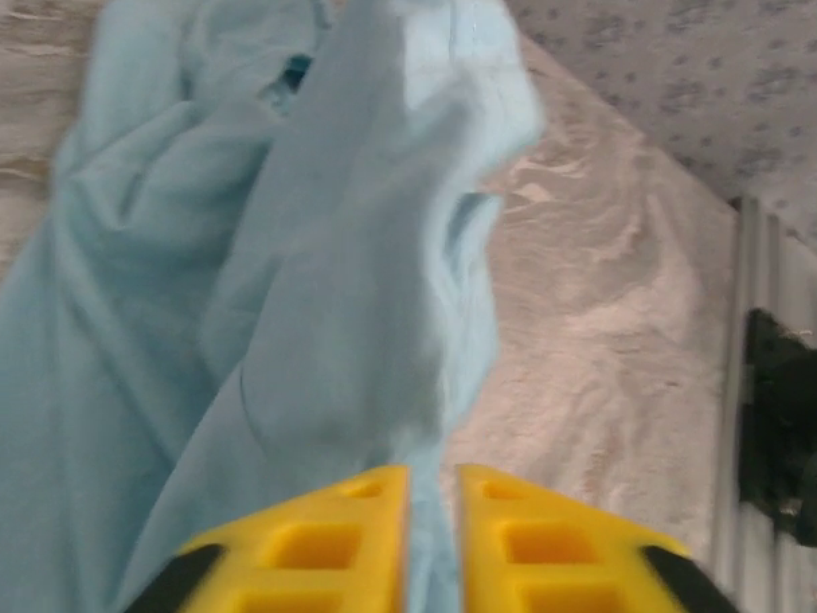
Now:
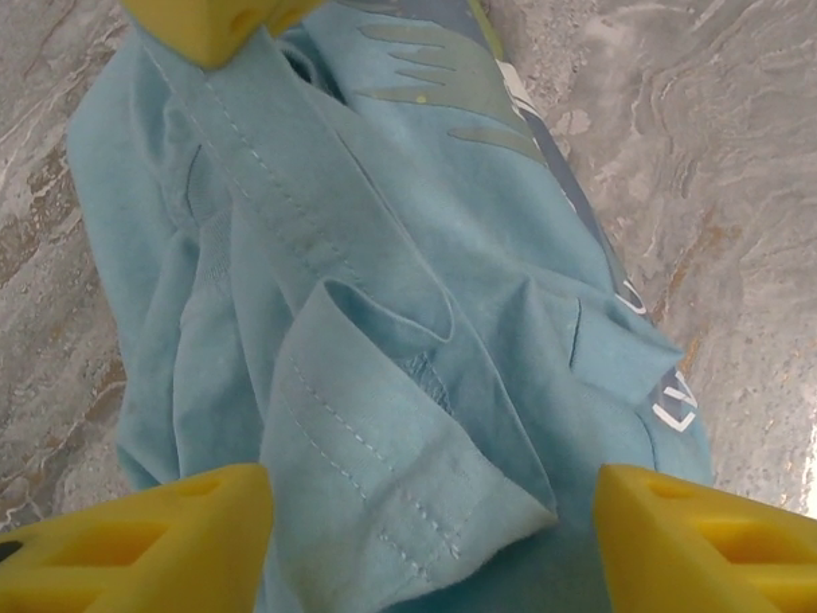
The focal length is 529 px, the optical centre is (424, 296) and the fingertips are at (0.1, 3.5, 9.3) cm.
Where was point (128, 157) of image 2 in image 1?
[158, 44]
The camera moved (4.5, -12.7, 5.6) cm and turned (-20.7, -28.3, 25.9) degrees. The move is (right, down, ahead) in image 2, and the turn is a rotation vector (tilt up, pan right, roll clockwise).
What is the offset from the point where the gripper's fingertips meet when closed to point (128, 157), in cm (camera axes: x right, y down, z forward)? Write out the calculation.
Match in image 1: (158, 44)
Lens distortion: small
Corrected for the turn = (158, 44) rotated by (20.7, 28.3, -25.9) degrees = (283, -66)
Parallax in y = -66 − 157 = -223 px
Pixels from centre = -66 − 296 = -362 px
Depth = (focal length × move down − pixels from centre × move ahead) ÷ parallax = (529 × (-12.7) − (-362) × 5.6) ÷ (-223) = (-6718.3 − (-2027.2)) ÷ (-223) = -4691.1 ÷ (-223) = 21.0 cm
Right of the camera ≈ -11.9 cm
Down from the camera ≈ -5.6 cm
Offset = (right, down, depth) − fingertips = (-11.9, -5.6, 21.0) − (0.1, 3.5, 9.3) = (-12.0, -9.1, 11.7) cm
If I closed now, would that point be between the fingertips? no
